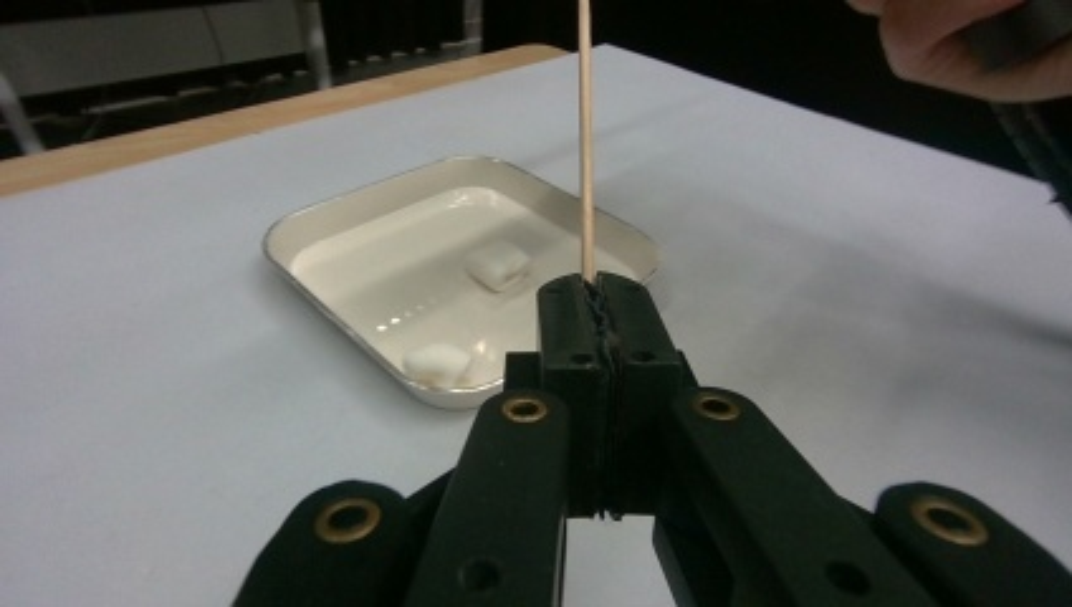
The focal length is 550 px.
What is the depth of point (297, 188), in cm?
32.5
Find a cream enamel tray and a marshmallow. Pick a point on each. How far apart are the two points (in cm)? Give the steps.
Cream enamel tray: at (372, 251), depth ≈ 28.0 cm
Marshmallow: at (496, 264), depth ≈ 26.0 cm
Gap across the image ≈ 6.5 cm
Depth gap = 28.0 - 26.0 = 2.0 cm
Distance = √(gap across the image² + depth gap²) = √(6.5² + 2.0²) = 6.8 cm
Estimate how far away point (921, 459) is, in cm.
21.3
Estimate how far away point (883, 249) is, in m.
0.331
